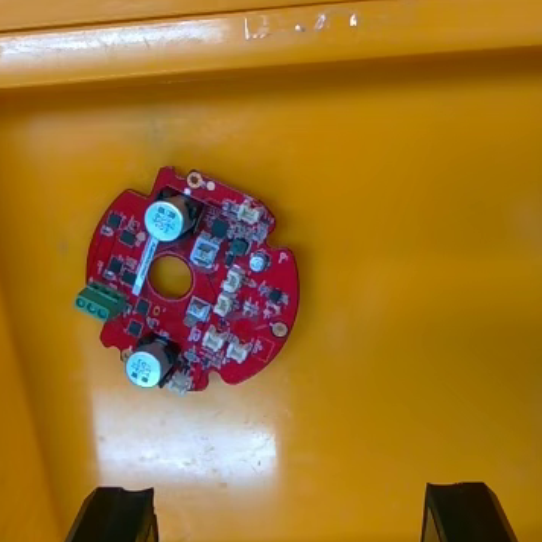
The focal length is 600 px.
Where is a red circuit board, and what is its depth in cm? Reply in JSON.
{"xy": [262, 315], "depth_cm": 24.3}
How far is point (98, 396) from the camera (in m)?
0.274
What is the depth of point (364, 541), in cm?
29.3
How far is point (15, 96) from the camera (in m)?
0.237
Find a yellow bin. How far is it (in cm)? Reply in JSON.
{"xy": [475, 183], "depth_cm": 24.0}
